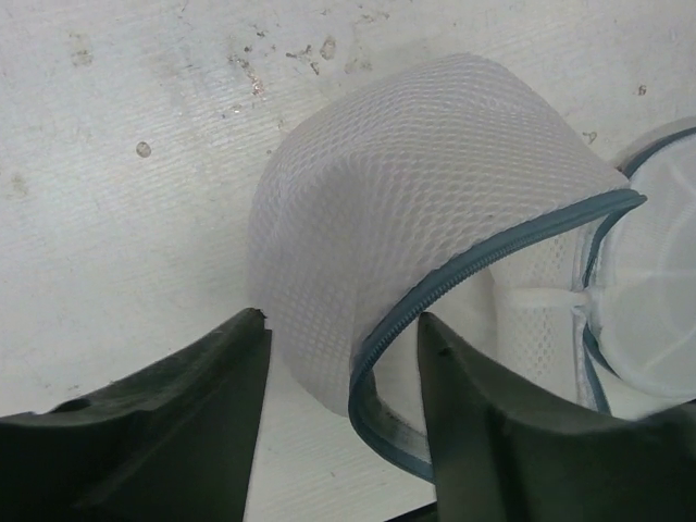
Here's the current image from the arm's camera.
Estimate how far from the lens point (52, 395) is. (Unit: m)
0.238
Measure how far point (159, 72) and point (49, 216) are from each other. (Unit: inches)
3.4
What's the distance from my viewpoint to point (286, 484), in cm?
26.3
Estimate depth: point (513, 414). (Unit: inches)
2.7
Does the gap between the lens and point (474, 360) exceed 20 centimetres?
No.
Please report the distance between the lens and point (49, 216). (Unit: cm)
22.3
